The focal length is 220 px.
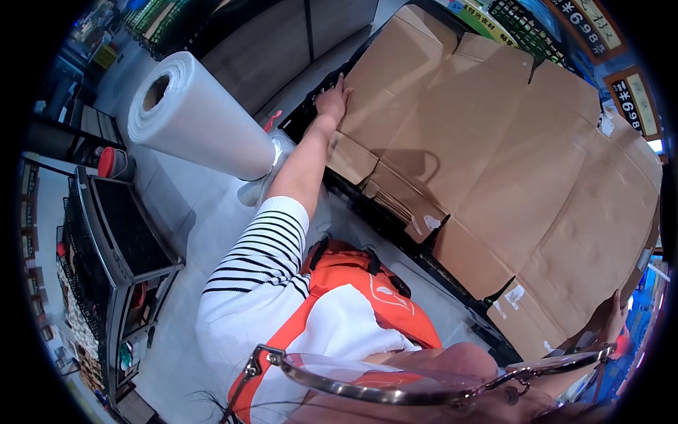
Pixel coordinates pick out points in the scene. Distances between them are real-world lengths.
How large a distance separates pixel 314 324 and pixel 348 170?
40.9 centimetres

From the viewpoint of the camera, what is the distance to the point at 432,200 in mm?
468

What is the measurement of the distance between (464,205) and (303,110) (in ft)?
1.466

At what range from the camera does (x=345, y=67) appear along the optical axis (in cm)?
48.8

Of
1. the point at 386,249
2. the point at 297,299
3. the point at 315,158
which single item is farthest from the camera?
the point at 386,249

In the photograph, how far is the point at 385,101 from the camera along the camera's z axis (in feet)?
1.663

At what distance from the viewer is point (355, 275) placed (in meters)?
0.313

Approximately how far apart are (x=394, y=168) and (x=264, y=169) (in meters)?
0.322

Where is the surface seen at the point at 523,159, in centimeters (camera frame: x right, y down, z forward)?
(36.1, -11.1, 32.6)

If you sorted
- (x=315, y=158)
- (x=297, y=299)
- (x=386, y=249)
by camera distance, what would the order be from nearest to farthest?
(x=297, y=299) → (x=315, y=158) → (x=386, y=249)

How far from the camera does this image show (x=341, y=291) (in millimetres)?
222

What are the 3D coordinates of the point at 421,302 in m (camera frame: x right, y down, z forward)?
(0.595, 0.713, 1.572)

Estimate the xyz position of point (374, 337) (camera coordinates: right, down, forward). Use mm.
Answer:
(26, 121, 186)

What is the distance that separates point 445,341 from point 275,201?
2.022 metres

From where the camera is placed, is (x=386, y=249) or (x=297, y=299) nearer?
(x=297, y=299)

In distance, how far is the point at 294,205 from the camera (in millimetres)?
288

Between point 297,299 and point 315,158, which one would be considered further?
point 315,158

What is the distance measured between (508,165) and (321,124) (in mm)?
407

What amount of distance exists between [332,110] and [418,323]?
1.516ft

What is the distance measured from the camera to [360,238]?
1476 millimetres

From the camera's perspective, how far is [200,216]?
1.338m

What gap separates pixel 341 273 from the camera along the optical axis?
0.306m
